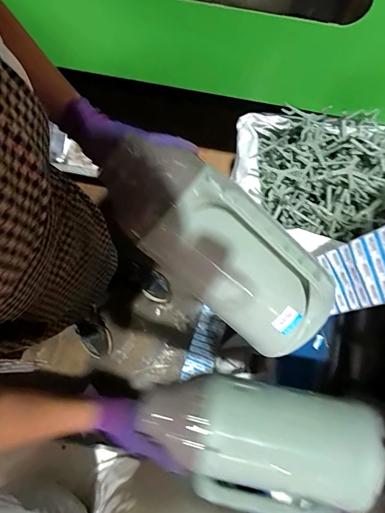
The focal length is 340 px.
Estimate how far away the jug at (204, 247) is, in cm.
44.6
